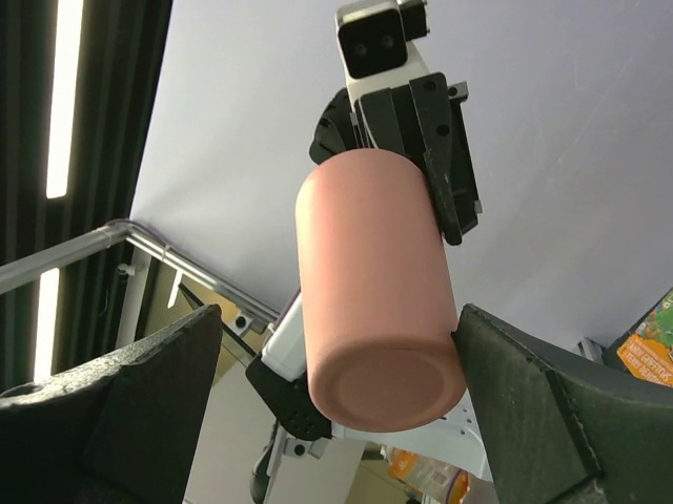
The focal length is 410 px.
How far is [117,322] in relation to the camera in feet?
10.541

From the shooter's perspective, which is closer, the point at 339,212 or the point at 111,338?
the point at 339,212

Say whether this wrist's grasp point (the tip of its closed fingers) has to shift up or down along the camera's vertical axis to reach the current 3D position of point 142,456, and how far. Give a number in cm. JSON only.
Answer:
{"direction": "down", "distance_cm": 2.5}

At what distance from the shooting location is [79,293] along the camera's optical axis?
268.0 centimetres

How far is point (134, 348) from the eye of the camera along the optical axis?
0.100 m

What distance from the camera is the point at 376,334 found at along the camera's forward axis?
14.0 centimetres

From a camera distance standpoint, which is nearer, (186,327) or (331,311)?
(186,327)

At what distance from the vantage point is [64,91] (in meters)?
1.862

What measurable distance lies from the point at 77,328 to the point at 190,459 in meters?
3.276

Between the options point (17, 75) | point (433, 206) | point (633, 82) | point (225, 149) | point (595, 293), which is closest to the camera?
point (433, 206)

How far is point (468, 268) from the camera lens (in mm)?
732

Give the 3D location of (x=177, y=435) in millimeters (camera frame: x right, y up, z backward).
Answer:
(-44, -48, -110)

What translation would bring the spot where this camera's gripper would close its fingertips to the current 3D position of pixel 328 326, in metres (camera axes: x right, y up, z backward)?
(-0.003, -0.007, -0.005)

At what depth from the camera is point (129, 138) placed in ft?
7.789

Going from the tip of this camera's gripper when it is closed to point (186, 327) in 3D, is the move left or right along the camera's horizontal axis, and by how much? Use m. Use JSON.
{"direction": "left", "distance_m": 0.043}

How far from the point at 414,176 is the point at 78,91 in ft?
7.513

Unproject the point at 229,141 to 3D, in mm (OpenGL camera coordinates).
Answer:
(-211, 219, -782)

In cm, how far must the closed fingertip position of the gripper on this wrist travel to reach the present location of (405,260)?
3.5

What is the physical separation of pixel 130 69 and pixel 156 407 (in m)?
2.548

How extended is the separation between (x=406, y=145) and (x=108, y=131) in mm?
2422

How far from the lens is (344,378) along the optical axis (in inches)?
5.93

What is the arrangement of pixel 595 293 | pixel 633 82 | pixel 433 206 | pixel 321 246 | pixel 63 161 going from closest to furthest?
1. pixel 321 246
2. pixel 433 206
3. pixel 633 82
4. pixel 595 293
5. pixel 63 161

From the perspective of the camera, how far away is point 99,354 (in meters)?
3.225

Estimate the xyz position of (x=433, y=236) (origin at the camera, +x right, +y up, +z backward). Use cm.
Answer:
(4.2, 0.9, -18.7)

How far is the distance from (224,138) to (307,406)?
0.534 meters

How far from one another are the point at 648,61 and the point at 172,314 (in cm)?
324.8

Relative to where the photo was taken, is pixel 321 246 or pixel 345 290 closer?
pixel 345 290
